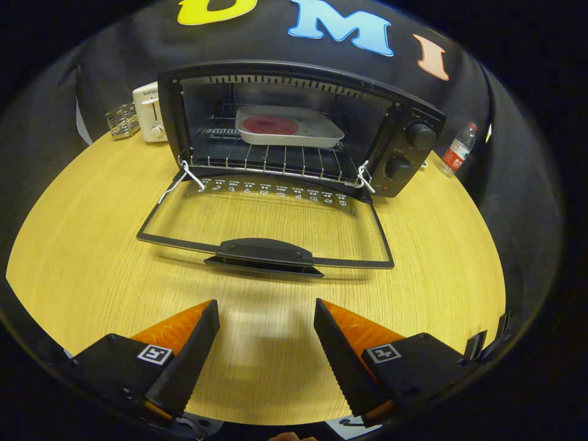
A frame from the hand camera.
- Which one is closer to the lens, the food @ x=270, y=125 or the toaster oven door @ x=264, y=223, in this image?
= toaster oven door
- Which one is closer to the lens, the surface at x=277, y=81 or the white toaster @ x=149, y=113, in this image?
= surface at x=277, y=81
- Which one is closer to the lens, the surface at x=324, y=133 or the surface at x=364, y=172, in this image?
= surface at x=364, y=172
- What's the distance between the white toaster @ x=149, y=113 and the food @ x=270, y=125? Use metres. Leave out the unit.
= 0.24
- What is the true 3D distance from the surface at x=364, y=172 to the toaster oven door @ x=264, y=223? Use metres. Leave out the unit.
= 0.15
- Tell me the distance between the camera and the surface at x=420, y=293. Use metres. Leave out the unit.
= 0.20
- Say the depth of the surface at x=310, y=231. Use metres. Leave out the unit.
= 0.24
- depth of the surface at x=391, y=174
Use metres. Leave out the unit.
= 0.23
